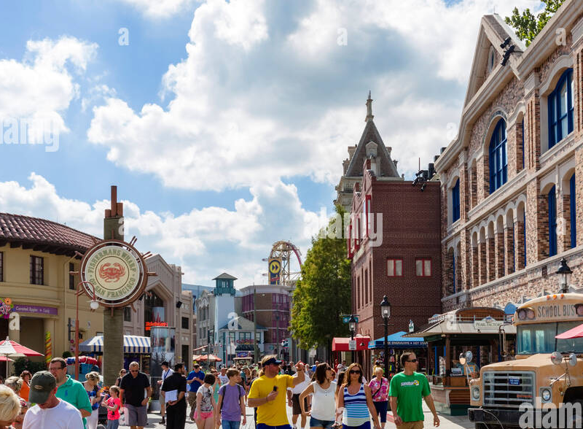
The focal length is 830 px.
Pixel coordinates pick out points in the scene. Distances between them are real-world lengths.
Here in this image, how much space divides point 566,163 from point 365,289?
1100 inches

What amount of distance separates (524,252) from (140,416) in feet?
58.2

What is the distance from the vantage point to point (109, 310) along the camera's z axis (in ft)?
93.6

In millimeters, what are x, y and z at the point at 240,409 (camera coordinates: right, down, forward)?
(-879, 3381, 14377)

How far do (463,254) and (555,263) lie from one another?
48.0 feet

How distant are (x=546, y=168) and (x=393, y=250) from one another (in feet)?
68.7

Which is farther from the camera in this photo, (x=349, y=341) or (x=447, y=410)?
(x=349, y=341)

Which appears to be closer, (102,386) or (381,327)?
(102,386)

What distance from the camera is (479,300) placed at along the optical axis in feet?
121

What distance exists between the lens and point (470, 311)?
2919 centimetres

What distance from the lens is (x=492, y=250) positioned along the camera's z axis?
3541 centimetres

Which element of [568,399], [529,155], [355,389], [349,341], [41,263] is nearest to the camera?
[355,389]

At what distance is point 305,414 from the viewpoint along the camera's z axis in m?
18.9

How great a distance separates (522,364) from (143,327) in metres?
53.8

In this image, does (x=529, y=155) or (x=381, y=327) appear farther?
(x=381, y=327)

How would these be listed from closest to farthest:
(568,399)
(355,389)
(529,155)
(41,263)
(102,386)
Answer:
(355,389) → (568,399) → (102,386) → (529,155) → (41,263)

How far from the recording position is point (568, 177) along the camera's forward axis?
25572mm

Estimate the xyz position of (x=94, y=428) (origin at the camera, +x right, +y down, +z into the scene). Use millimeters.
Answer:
(-4096, 4454, 17410)

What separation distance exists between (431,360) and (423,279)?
820 cm

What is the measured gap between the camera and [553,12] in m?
41.5

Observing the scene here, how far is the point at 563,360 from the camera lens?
14.9 metres

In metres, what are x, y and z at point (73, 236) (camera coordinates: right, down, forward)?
(-12.97, 1.36, 50.75)

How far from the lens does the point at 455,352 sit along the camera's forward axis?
3634cm
